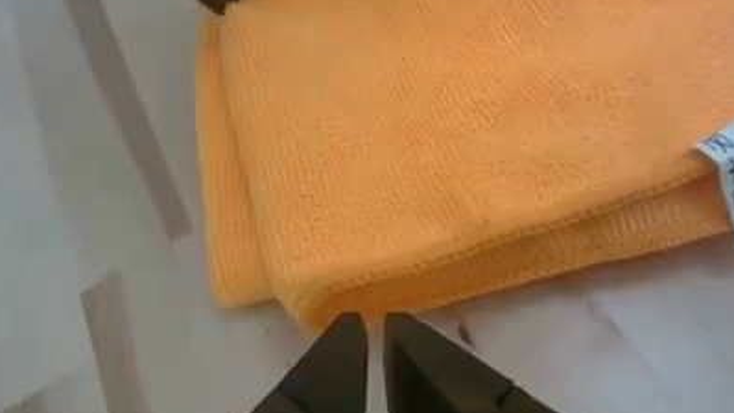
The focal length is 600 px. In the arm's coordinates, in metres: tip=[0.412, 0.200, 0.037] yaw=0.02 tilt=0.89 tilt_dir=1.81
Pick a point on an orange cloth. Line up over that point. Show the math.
Orange cloth: pixel (474, 69)
Going straight down, the gripper lands at: (408, 396)
Error right in the picture: about 0.028 m
Error up in the picture: about 0.087 m
Picture right, in the arm's axes = (cos(yaw), sin(yaw)) = (cos(0.02), sin(0.02)) = (1.000, 0.020)
Picture up, in the arm's axes = (-sin(yaw), cos(yaw)) = (-0.020, 1.000)
Move = error right * picture right + error up * picture up = 0.028 * (1.000, 0.020) + 0.087 * (-0.020, 1.000) = (0.026, 0.088) m
Goal = tip + move = (0.412, 0.200) + (0.026, 0.088) = (0.438, 0.288) m
Length of the move = sqrt(0.026^2 + 0.088^2) = 0.092 m
Lined up to begin with (within 0.02 m)? 0.092 >= 0.02, so no
